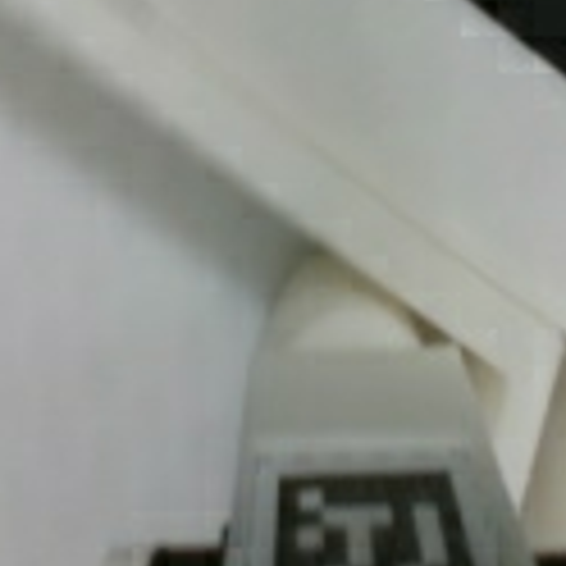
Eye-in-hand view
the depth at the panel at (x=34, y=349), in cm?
14.0 centimeters.
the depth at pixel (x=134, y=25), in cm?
10.6 centimeters.
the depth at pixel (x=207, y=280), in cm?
13.8 centimeters.
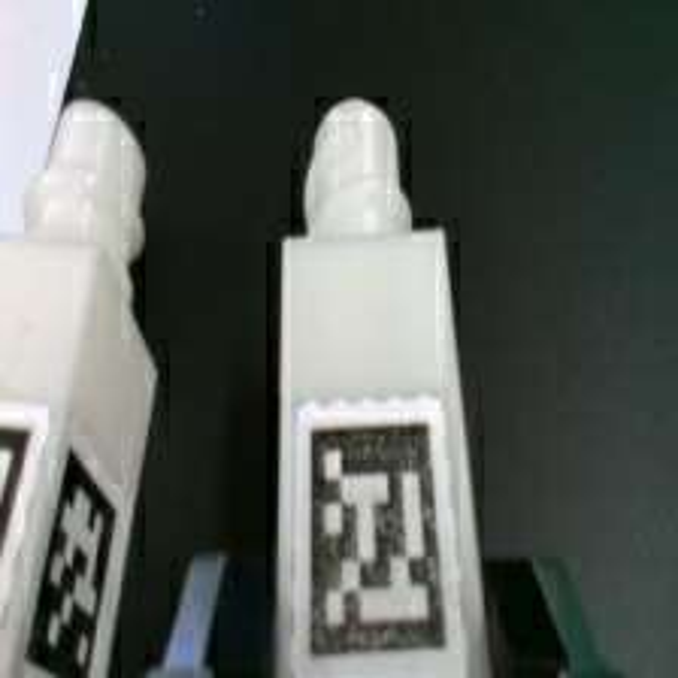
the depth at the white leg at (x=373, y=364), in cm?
8.2 centimeters.
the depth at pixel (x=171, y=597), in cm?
9.9 centimeters.
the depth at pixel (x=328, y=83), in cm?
14.4 centimeters.
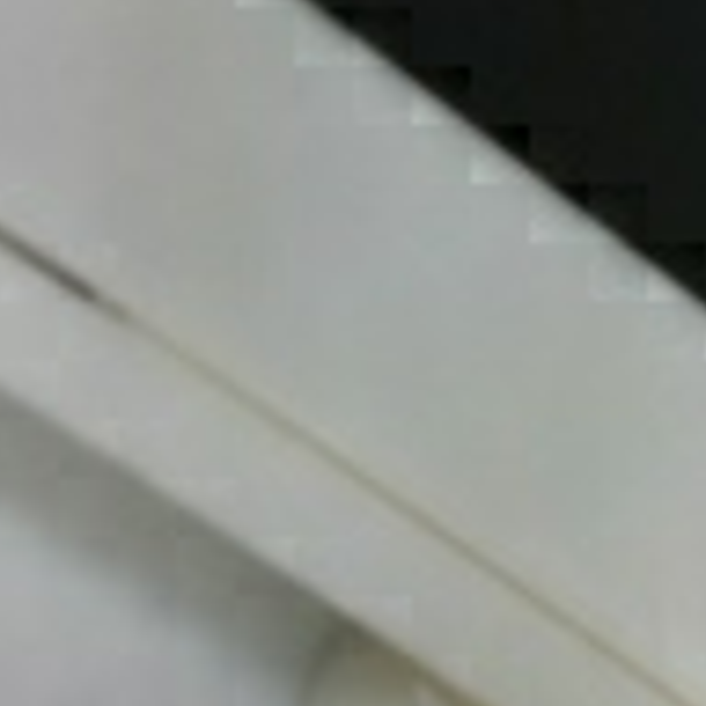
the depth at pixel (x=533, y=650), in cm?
10.9 centimeters.
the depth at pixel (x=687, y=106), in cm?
13.4 centimeters.
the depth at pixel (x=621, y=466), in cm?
10.8 centimeters.
